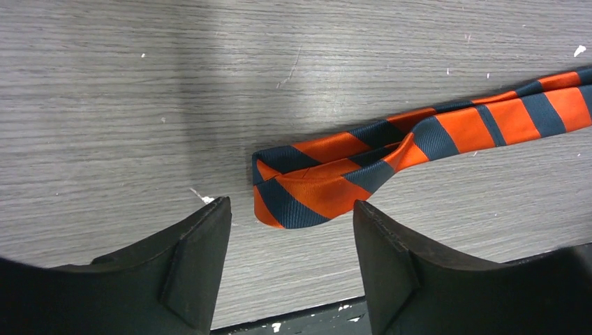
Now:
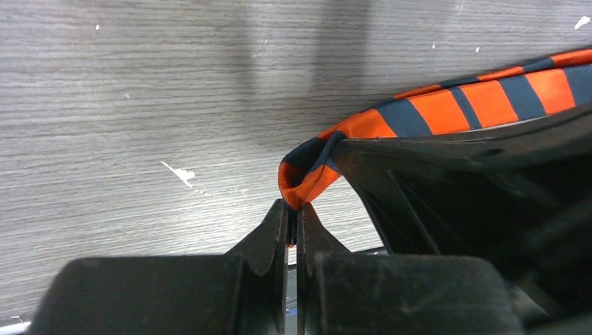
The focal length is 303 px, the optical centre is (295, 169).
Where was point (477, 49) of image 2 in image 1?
[488, 75]
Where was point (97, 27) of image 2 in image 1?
[143, 55]
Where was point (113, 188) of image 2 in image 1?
[140, 216]
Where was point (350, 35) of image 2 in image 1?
[371, 62]
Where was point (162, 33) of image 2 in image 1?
[200, 61]
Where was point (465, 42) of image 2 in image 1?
[476, 69]
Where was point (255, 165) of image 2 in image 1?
hidden
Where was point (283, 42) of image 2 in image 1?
[310, 68]
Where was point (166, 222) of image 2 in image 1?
hidden
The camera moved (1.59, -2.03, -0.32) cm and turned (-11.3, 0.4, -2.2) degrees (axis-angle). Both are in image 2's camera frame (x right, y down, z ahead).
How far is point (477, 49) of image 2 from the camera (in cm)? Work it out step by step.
In image 1: (488, 75)
Lens distortion: small
With the camera's turn undone = (488, 75) rotated by (11.3, -0.4, 2.2) degrees = (506, 13)
Shift in y = 13 - 49 = -36 px
Pixels from centre = 13 - 169 = -156 px
Depth = (focal length * move down - pixels from centre * move ahead) / shift = (303 * (-2.03) - (-156) * (-0.32)) / (-36) = (-615.09 - 49.92) / (-36) = -665.01 / (-36) = 18.5 cm
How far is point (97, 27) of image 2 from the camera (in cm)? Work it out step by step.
In image 1: (143, 55)
Lens distortion: small
With the camera's turn undone = (143, 55) rotated by (11.3, -0.4, 2.2) degrees = (130, -27)
Shift in y = -27 - 27 = -54 px
Pixels from centre = -27 - 169 = -196 px
Depth = (focal length * move down - pixels from centre * move ahead) / shift = (303 * (-2.03) - (-196) * (-0.32)) / (-54) = (-615.09 - 62.72) / (-54) = -677.81 / (-54) = 12.6 cm
